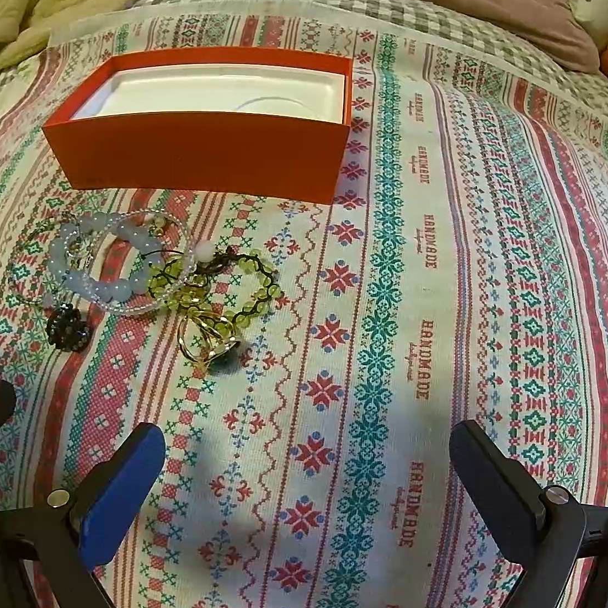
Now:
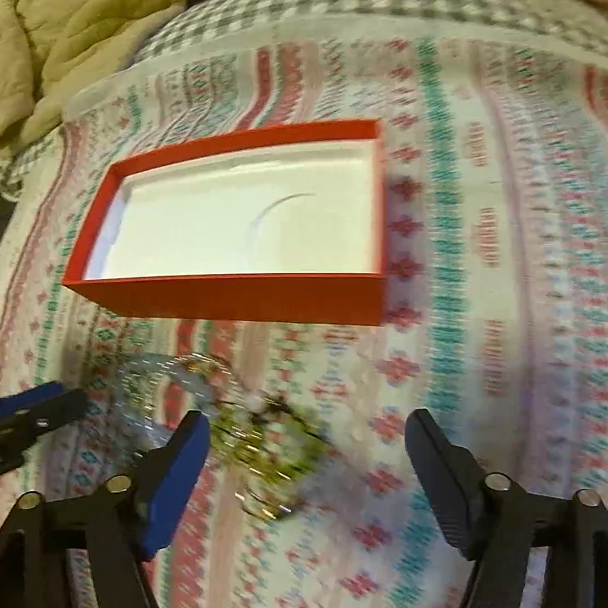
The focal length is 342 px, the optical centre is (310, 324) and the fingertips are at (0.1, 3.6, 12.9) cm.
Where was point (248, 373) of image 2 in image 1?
[201, 230]
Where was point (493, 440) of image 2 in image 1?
[435, 302]
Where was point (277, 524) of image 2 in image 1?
[214, 380]
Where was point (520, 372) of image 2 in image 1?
[454, 252]
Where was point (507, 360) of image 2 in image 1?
[442, 242]
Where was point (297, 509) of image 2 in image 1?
[239, 362]
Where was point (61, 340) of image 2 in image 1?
[1, 217]
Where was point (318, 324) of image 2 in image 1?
[273, 197]
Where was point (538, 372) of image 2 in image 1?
[471, 254]
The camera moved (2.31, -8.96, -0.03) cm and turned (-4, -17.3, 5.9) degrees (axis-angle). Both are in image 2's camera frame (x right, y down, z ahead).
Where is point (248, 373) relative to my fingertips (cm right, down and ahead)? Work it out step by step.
Same point in image 1: (201, 230)
Lens distortion: small
Without the rotation = (201, 230) rotated by (4, 17.3, -5.9) degrees = (297, 216)
Parallax in y = 216 - 373 = -157 px
Pixels from centre = 216 - 324 = -108 px
Depth = (focal length * move down - pixels from centre * move ahead) / parallax = (342 * (-8.96) - (-108) * (-0.03)) / (-157) = (-3064.32 - 3.24) / (-157) = -3067.56 / (-157) = 19.5 cm
Right of the camera = (x - centre x) * depth / focal length = (248 - 310) * 19.5 / 342 = -3.5 cm
Down from the camera = (y - centre y) * depth / focal length = (373 - 324) * 19.5 / 342 = 2.8 cm
From the fingertips = (right, down, depth) - fingertips = (-3.5, 2.8, 19.5) - (0.1, 3.6, 12.9) = (-3.6, -0.8, 6.6) cm
Between the fingers? no
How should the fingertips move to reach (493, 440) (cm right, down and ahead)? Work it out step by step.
Same point in image 1: (435, 302)
Lens distortion: too large to triangulate
Estimated depth: about 14.5 cm
Right of the camera: about 9.1 cm
Down from the camera: about 5.7 cm
From the fingertips = (right, down, depth) - fingertips = (9.1, 5.7, 14.5) - (0.1, 3.6, 12.9) = (9.0, 2.1, 1.6) cm
Between the fingers? no
